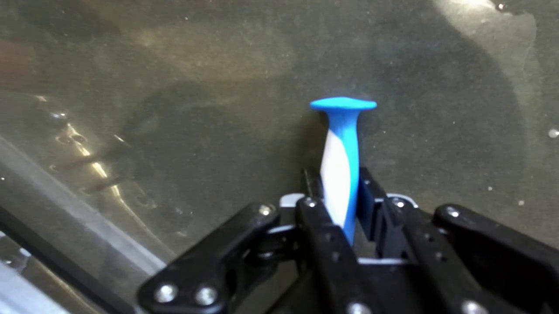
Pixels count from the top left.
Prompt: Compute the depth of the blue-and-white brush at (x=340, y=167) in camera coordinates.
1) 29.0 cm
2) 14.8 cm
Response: 2) 14.8 cm

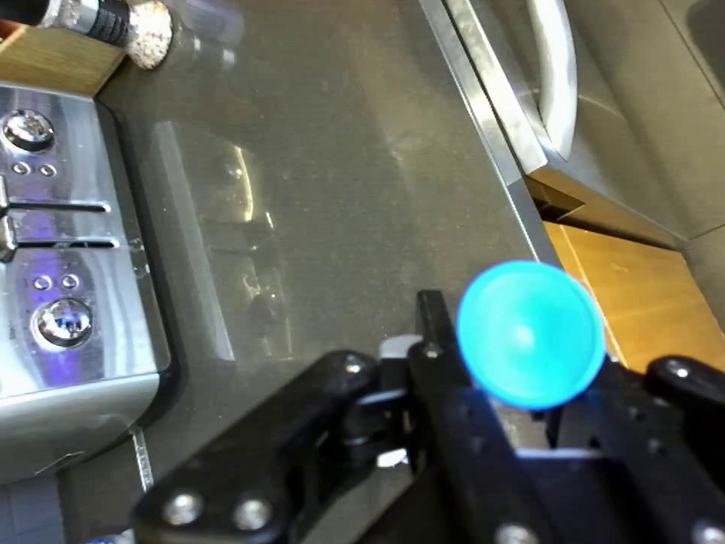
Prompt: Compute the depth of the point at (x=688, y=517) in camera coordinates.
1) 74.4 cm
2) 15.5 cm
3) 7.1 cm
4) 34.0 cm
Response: 3) 7.1 cm

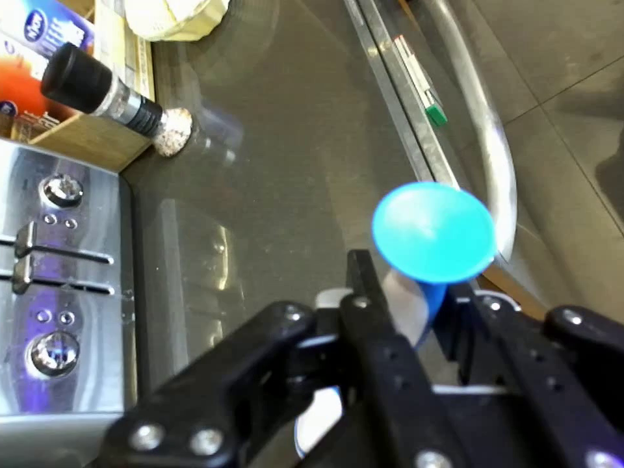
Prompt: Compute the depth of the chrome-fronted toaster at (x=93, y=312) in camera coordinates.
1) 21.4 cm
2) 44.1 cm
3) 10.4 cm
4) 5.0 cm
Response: 2) 44.1 cm

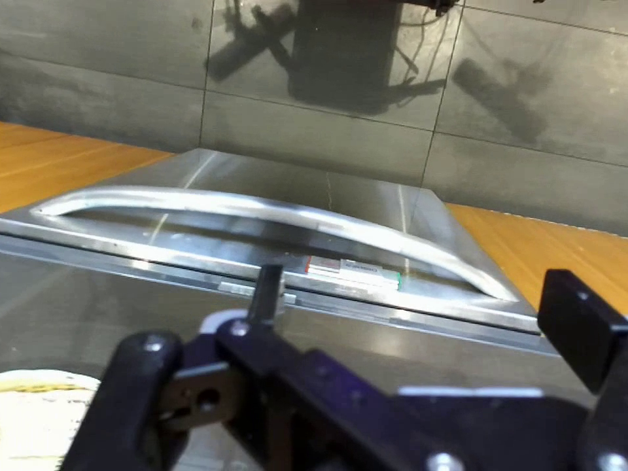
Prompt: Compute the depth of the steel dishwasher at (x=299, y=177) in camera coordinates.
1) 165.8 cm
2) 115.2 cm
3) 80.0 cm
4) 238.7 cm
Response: 2) 115.2 cm

